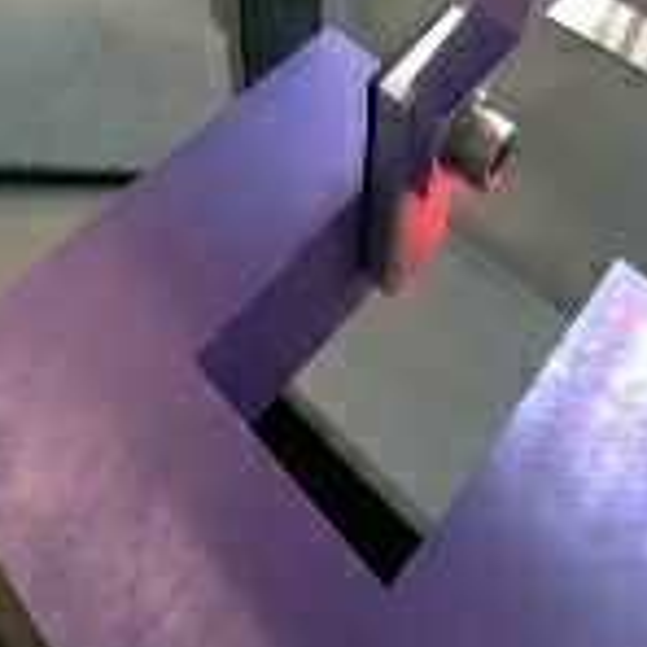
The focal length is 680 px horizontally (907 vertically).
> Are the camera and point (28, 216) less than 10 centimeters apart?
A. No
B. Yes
A. No
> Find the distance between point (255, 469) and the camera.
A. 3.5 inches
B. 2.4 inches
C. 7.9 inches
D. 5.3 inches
D. 5.3 inches
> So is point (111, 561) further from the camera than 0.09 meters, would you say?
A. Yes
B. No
A. Yes
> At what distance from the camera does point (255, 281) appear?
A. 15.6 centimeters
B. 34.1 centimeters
A. 15.6 centimeters
